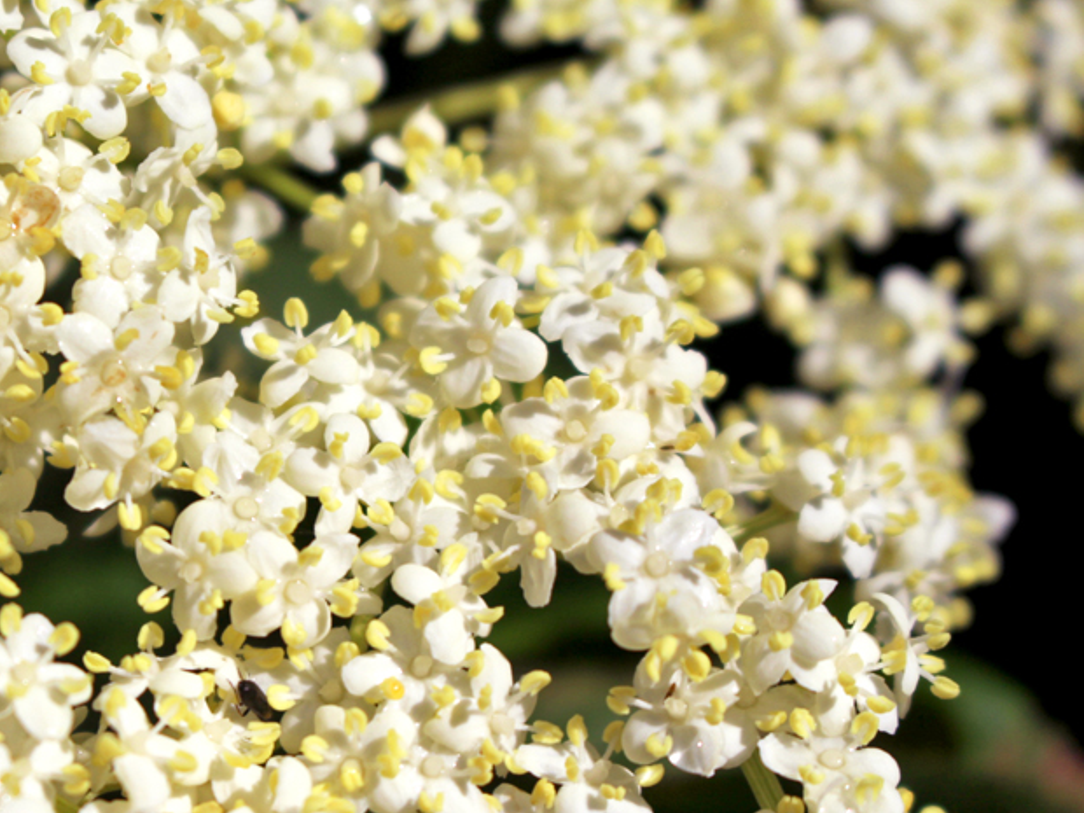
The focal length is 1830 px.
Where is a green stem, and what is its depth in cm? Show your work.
Location: (458, 100)
Endpoints: (368, 125), (567, 65)
Span in pixels = √((567 - 368)² + (125 - 65)²) = 208 px
Physical span ≈ 1.1 cm
Depth = focal length · physical span / span in pixels = 1830 · 1.1 / 208 = 9.7 cm
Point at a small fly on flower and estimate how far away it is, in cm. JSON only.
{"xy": [249, 698], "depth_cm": 7.1}
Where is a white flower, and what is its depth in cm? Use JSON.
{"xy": [23, 674], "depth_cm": 6.9}
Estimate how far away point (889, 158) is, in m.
0.107
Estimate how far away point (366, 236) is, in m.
0.081
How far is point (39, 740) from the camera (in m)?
0.068
